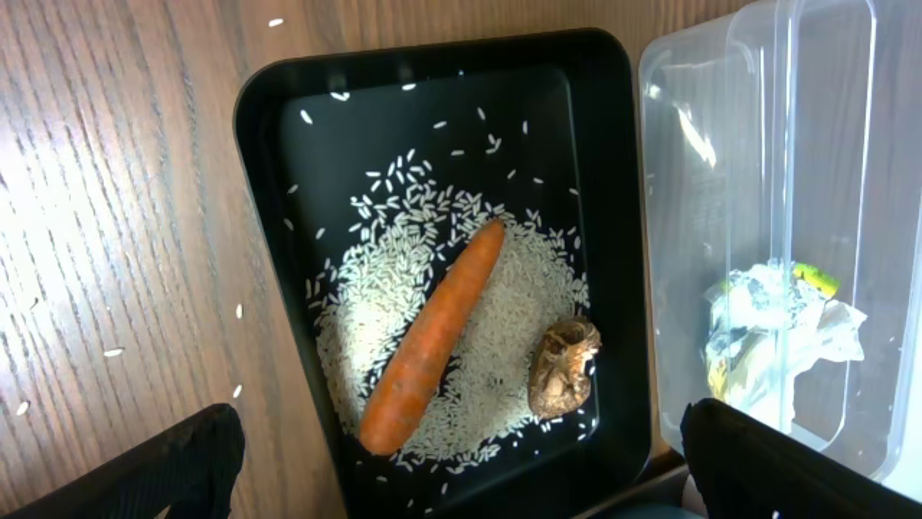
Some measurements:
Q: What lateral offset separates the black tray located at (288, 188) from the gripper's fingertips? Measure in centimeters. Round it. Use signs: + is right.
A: -8
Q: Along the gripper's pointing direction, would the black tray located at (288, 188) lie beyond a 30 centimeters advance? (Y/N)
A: N.
